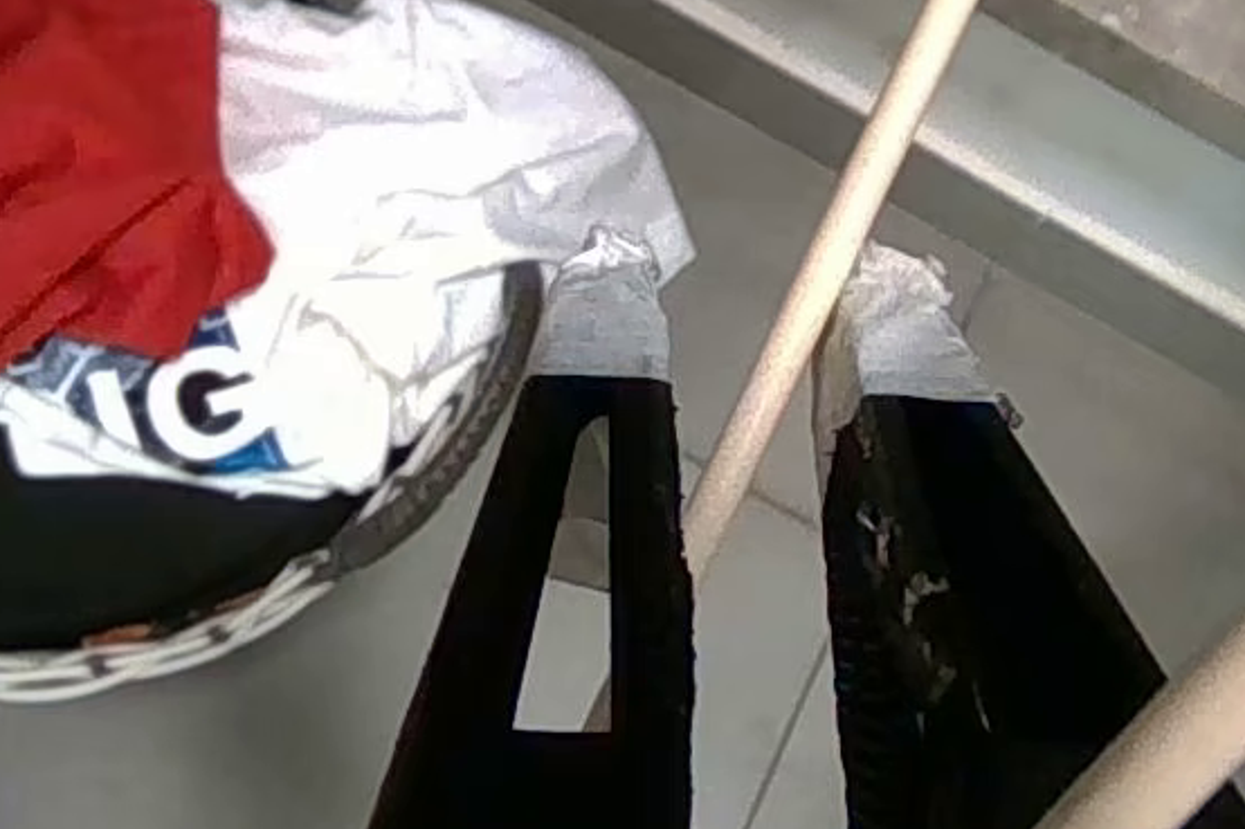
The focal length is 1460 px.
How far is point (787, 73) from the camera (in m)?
0.972
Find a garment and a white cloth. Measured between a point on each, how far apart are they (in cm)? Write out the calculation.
Garment: at (7, 558), depth ≈ 54.4 cm
White cloth: at (437, 142), depth ≈ 57.7 cm
Gap in the image plane ≈ 22.5 cm
Depth gap = 57.7 - 54.4 = 3.3 cm
Total distance = √(gap in the image plane² + depth gap²) = √(22.5² + 3.3²) = 22.7 cm
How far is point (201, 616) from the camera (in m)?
0.540
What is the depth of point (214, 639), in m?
0.523
